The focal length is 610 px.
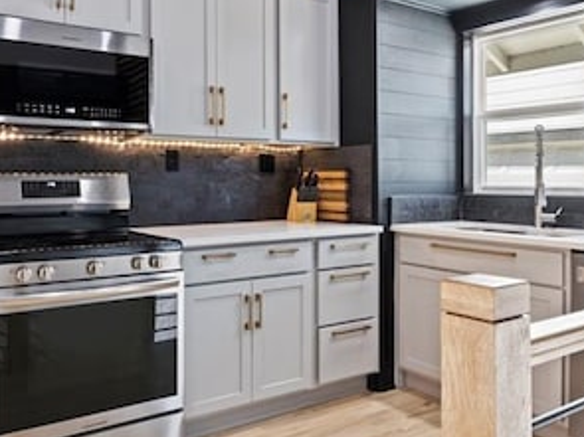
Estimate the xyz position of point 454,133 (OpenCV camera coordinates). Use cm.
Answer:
(104, -56, 405)

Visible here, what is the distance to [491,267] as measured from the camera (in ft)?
10.2

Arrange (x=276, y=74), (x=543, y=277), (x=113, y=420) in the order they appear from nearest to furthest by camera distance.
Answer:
(x=113, y=420) < (x=543, y=277) < (x=276, y=74)

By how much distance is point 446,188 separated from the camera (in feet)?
13.2

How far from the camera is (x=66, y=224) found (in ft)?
9.56

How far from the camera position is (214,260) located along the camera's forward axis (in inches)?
112

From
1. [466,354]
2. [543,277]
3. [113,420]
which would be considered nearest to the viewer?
[466,354]

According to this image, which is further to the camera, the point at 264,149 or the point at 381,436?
the point at 264,149

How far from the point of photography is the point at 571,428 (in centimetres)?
287

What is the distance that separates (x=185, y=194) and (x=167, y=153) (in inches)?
10.4

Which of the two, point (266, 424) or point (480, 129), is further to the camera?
point (480, 129)

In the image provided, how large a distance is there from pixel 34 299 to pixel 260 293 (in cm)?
114

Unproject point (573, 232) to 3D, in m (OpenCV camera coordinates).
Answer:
(1.44, 0.06, 3.34)

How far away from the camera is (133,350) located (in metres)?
2.52

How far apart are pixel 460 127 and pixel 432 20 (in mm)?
707

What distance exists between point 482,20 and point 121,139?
2.36 meters

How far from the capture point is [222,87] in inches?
126

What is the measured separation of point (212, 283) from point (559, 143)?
2.16m

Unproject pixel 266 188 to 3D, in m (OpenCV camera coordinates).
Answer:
(-0.17, -0.19, 3.86)

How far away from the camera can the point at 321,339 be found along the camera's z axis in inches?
129

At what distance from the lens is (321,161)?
12.6 feet

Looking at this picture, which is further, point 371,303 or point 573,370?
point 371,303

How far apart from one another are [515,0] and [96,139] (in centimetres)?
256
